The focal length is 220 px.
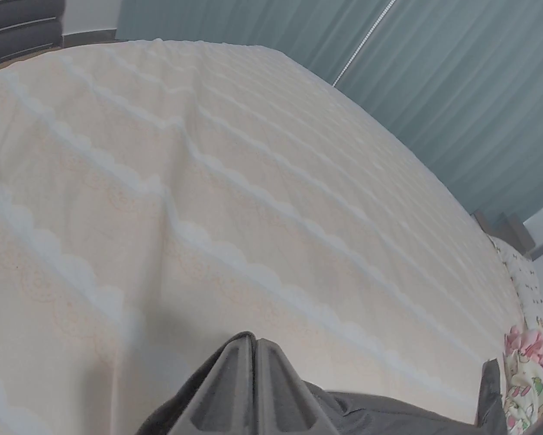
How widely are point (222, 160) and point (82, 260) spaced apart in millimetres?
146

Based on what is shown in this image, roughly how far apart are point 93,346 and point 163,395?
0.135 feet

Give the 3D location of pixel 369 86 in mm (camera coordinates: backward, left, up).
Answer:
(-1114, -551, 731)

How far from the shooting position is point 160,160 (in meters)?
0.169

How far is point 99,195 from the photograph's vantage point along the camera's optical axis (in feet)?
0.414

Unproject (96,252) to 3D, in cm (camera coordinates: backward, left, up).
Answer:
(-10.5, 9.9, -1.9)

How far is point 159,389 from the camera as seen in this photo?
8.2 cm

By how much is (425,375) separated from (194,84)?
45.1cm

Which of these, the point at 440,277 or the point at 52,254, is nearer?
the point at 52,254

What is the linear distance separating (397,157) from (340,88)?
74.3 centimetres

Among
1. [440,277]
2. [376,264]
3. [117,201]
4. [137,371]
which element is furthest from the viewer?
[440,277]

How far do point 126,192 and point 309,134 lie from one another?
0.989 ft

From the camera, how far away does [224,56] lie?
451mm

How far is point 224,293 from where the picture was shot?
0.131 metres

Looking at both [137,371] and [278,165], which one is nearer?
[137,371]

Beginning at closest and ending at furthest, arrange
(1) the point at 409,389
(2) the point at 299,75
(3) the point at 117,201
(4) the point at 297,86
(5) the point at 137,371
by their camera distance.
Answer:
(5) the point at 137,371 < (3) the point at 117,201 < (1) the point at 409,389 < (4) the point at 297,86 < (2) the point at 299,75

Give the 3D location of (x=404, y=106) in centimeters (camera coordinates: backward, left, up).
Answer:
(-112.0, -76.0, 62.9)

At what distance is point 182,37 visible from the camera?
1217 mm

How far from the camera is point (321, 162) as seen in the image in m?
0.313

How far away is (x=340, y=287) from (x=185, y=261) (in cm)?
12.7

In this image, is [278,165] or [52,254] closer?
[52,254]

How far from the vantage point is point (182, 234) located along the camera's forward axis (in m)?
0.140

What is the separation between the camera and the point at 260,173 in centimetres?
22.4
